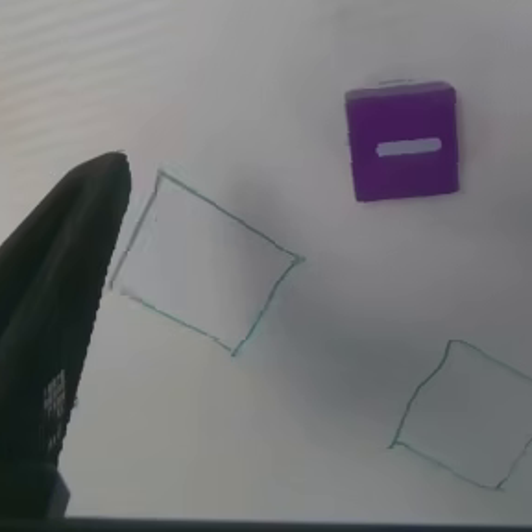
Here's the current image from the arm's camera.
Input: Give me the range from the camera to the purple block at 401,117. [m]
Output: 0.163
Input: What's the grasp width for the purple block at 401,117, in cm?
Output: 3.0
